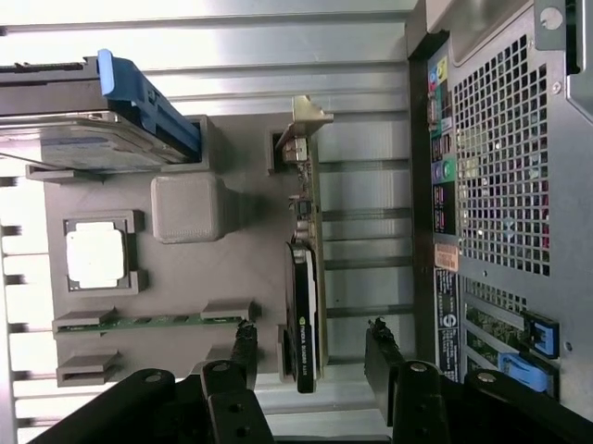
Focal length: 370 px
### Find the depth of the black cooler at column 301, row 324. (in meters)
0.218

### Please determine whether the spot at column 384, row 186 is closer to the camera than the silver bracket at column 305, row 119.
No.

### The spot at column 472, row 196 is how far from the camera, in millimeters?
219

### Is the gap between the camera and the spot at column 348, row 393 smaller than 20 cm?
No.

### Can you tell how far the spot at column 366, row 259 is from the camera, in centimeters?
29.8

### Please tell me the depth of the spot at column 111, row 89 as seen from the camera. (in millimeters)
128

